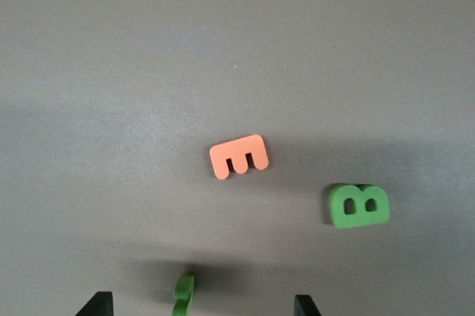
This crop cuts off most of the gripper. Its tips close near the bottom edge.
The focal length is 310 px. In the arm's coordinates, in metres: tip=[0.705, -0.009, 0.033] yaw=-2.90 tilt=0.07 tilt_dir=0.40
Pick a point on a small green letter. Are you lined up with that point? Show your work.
Small green letter: pixel (182, 298)
Where the gripper would land: (211, 284)
Offset right in the image ≈ -0.014 m
Offset up in the image ≈ 0.000 m
Image right, in the arm's axes = (cos(yaw), sin(yaw)) = (cos(-2.90), sin(-2.90)) = (-0.971, -0.239)
Image up, in the arm's axes = (-sin(yaw), cos(yaw)) = (0.239, -0.971)
Move = offset right × image right + offset up × image up = -0.014 × (-0.971, -0.239) + 0.000 × (0.239, -0.971) = (0.014, 0.003) m
New position = tip + move = (0.705, -0.009) + (0.014, 0.003) = (0.719, -0.006) m
Distance to move = √(0.014² + 0.003²) = 0.014 m
Lined up (within 0.02 m)? 0.014 < 0.02, so yes
